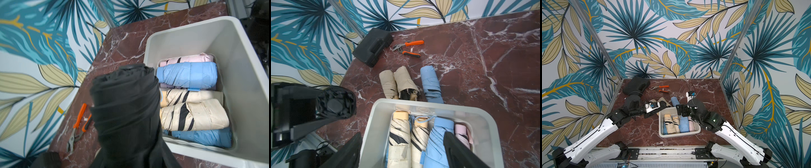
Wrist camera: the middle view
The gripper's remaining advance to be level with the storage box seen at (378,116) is 16.0 centimeters.
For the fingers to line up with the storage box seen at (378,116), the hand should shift 7.9 centimeters to the left.
